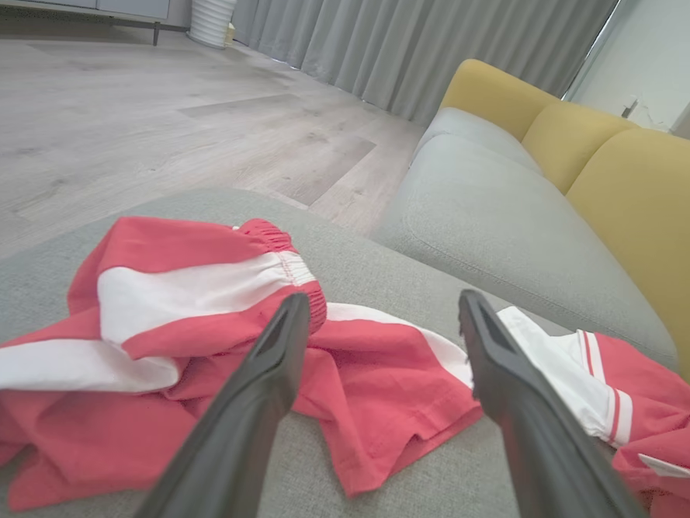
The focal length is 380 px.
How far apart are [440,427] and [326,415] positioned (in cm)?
7.7

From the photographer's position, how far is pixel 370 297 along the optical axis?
33.6 cm

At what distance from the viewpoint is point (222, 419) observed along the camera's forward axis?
0.07 metres

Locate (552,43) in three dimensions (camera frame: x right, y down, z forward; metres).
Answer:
(1.713, -1.797, 2.996)

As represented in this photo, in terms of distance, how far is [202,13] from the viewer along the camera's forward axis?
2.92 m

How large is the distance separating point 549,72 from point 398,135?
5.037 ft

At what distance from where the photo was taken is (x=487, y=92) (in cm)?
251.7

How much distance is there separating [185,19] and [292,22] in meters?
0.92

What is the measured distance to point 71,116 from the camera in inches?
50.20

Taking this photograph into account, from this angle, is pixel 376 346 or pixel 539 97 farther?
pixel 539 97

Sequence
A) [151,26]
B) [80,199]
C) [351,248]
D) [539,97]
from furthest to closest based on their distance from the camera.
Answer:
1. [151,26]
2. [539,97]
3. [80,199]
4. [351,248]

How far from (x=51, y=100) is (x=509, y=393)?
1.68m

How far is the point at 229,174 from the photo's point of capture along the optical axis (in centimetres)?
131.1

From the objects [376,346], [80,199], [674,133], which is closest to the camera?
[376,346]

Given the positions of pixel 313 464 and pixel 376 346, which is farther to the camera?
pixel 376 346

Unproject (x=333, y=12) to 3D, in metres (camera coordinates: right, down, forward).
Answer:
(-0.098, -2.151, 3.344)

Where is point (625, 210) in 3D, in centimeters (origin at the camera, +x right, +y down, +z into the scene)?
(79.9, -14.1, 100.2)

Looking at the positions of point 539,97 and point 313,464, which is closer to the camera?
point 313,464

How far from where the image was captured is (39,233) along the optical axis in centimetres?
79.4

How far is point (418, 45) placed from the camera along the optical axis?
3.27 meters

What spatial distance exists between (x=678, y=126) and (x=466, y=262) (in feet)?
5.16

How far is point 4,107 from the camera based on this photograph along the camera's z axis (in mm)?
1168

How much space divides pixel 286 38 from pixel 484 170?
10.476 feet
